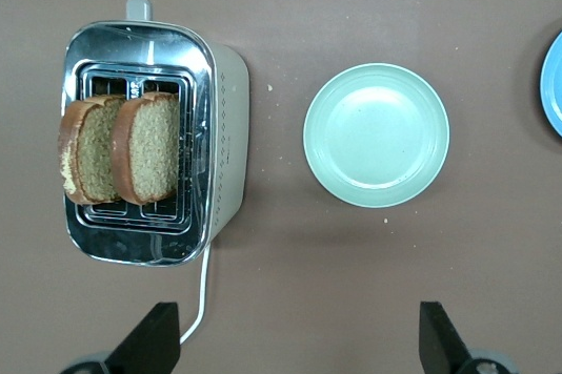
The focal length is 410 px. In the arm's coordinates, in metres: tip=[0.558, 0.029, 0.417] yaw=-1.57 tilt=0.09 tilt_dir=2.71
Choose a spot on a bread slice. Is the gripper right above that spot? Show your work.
Bread slice: at (144, 154)
Going straight down, the gripper lands at: (330, 151)
Gap right in the picture ≈ -0.166 m
Gap up in the picture ≈ 0.031 m
Picture right, in the arm's axes = (cos(yaw), sin(yaw)) = (cos(-1.57), sin(-1.57)) = (0.001, -1.000)
Picture up, in the arm's axes = (-sin(yaw), cos(yaw)) = (1.000, 0.001)
Move = gap right * picture right + gap up * picture up = -0.166 * (0.001, -1.000) + 0.031 * (1.000, 0.001) = (0.031, 0.166) m
New position = tip + move = (0.558, 0.029) + (0.031, 0.166) = (0.589, 0.195) m
Distance to move = sqrt(0.031^2 + 0.166^2) = 0.169 m
Lined up (within 0.02 m)? 0.169 >= 0.02, so no
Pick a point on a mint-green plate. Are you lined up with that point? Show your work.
Mint-green plate: at (376, 123)
Going straight down, the gripper lands at: (330, 151)
Gap right in the picture ≈ 0.065 m
Gap up in the picture ≈ 0.038 m
Picture right, in the arm's axes = (cos(yaw), sin(yaw)) = (cos(-1.57), sin(-1.57)) = (0.001, -1.000)
Picture up, in the arm's axes = (-sin(yaw), cos(yaw)) = (1.000, 0.001)
Move = gap right * picture right + gap up * picture up = 0.065 * (0.001, -1.000) + 0.038 * (1.000, 0.001) = (0.038, -0.065) m
New position = tip + move = (0.558, 0.029) + (0.038, -0.065) = (0.596, -0.036) m
Distance to move = sqrt(0.038^2 + (-0.065)^2) = 0.075 m
Lined up (within 0.02 m)? 0.075 >= 0.02, so no
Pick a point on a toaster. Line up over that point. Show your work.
Toaster: at (132, 57)
Going straight down, the gripper lands at: (330, 151)
Gap right in the picture ≈ -0.183 m
Gap up in the picture ≈ 0.123 m
Picture right, in the arm's axes = (cos(yaw), sin(yaw)) = (cos(-1.57), sin(-1.57)) = (0.001, -1.000)
Picture up, in the arm's axes = (-sin(yaw), cos(yaw)) = (1.000, 0.001)
Move = gap right * picture right + gap up * picture up = -0.183 * (0.001, -1.000) + 0.123 * (1.000, 0.001) = (0.123, 0.183) m
New position = tip + move = (0.558, 0.029) + (0.123, 0.183) = (0.681, 0.212) m
Distance to move = sqrt(0.123^2 + 0.183^2) = 0.220 m
Lined up already (within 0.02 m)? 0.220 >= 0.02, so no
